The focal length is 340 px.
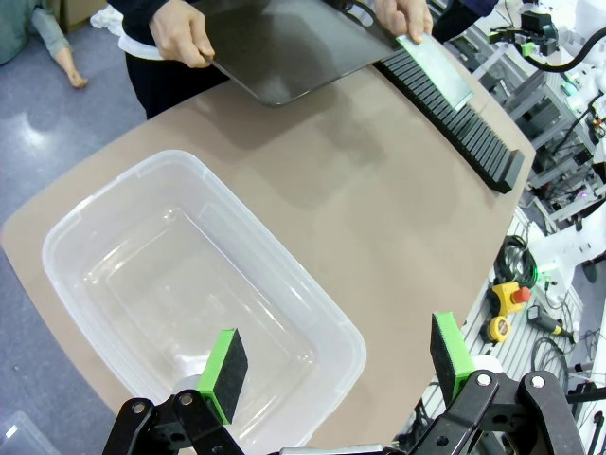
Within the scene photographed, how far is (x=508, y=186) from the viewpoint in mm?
690

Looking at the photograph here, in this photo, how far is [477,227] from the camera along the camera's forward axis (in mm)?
655

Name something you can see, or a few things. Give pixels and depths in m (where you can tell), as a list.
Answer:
- held PCB [430, 62]
- tub [313, 314]: 0.384 m
- tray [284, 46]: 0.526 m
- rack [465, 123]: 0.748 m

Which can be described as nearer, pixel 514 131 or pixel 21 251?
pixel 21 251

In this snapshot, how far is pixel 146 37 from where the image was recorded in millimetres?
467

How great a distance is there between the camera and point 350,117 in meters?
0.63

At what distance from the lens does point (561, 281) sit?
0.81m

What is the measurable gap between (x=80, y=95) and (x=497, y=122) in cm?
186.3

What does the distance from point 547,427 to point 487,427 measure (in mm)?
26

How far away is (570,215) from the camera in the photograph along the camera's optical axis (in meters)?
2.46

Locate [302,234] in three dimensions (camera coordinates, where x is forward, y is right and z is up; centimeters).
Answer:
(50.1, 0.0, -0.3)

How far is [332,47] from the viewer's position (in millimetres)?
571

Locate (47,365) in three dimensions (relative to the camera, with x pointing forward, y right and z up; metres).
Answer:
(1.001, -0.991, -0.516)

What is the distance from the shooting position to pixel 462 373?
9.8 centimetres

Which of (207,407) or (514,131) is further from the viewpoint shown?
(514,131)

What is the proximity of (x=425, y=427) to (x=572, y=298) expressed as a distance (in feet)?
2.68

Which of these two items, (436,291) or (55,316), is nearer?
(55,316)

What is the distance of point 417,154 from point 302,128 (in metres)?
0.25
